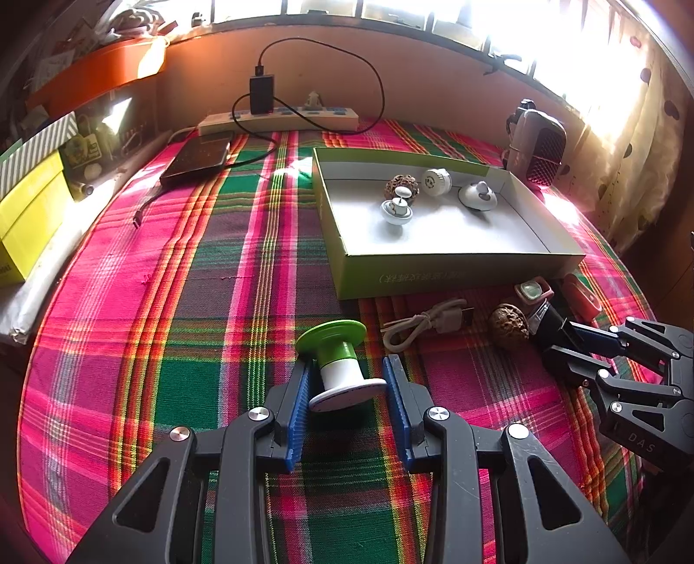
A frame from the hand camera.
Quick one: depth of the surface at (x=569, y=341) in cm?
13.1 cm
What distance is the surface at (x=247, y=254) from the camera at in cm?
17.3 cm
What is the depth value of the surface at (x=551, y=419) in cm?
11.8 cm
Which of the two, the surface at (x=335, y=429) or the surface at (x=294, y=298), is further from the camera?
The surface at (x=294, y=298)
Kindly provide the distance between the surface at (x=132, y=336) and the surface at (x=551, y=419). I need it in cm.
26.4 cm
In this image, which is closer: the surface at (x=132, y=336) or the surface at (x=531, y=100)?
The surface at (x=132, y=336)
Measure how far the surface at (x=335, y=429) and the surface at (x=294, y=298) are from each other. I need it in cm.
7.8 cm
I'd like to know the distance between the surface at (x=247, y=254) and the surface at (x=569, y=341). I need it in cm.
22.9 cm
